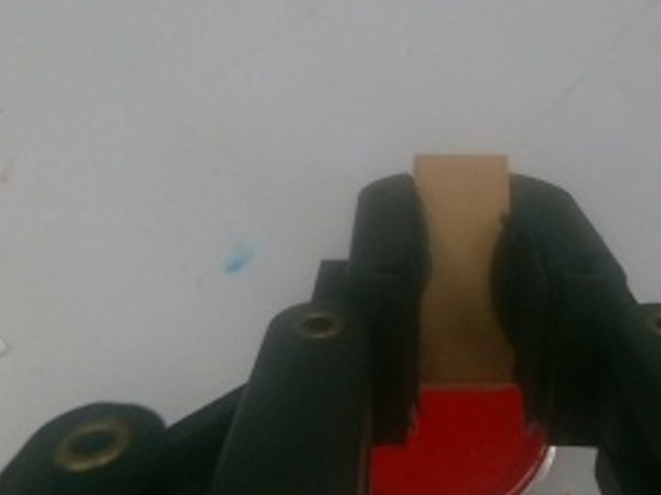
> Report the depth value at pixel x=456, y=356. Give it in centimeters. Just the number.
9.5
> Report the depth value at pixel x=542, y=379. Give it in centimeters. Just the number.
8.0
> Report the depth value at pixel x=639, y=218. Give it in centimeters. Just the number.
23.2
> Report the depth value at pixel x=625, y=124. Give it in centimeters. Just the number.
25.7
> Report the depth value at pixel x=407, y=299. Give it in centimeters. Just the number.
7.9
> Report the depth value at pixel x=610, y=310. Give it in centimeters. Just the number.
7.4
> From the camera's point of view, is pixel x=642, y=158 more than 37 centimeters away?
no
